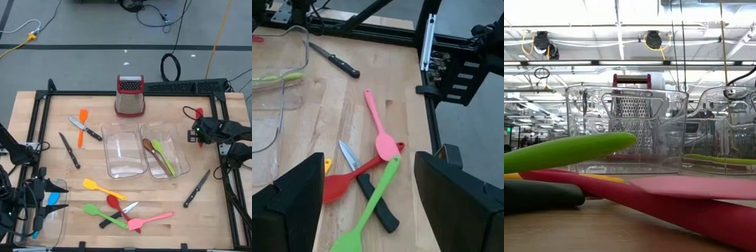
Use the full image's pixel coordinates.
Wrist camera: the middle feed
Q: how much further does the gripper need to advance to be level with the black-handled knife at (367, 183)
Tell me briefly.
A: 242 mm in the pointing direction.
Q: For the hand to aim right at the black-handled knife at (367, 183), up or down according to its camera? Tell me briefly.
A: It has to go down to point at the black-handled knife at (367, 183).
